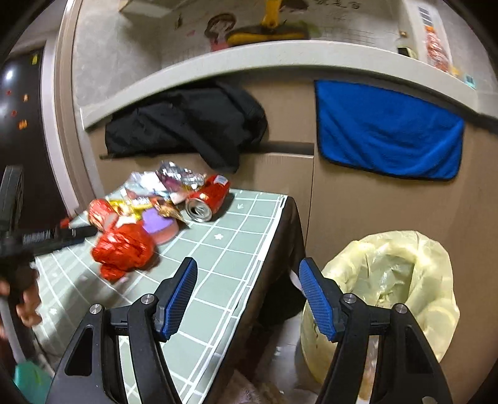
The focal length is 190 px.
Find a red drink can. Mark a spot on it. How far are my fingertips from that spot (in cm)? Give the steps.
Where the fingertips would meet: at (249, 263), depth: about 12.9 cm
Red drink can: at (204, 202), depth: about 33.7 cm
Ahead = object depth - fingertip depth = 33.7 - 12.9 = 20.8 cm
Right of the fingertips: about -7.8 cm
Down from the fingertips: about -5.0 cm
Total distance = sqrt(ahead^2 + right^2 + down^2) = sqrt(20.8^2 + (-7.8)^2 + (-5.0)^2) = 22.8 cm
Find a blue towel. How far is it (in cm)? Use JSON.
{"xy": [381, 131], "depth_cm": 27.3}
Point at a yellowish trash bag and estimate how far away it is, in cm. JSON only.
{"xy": [389, 268], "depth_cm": 25.5}
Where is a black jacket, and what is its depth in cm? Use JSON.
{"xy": [213, 118], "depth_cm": 36.4}
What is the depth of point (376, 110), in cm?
25.8
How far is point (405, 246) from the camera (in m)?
0.233
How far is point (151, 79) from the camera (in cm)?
36.7
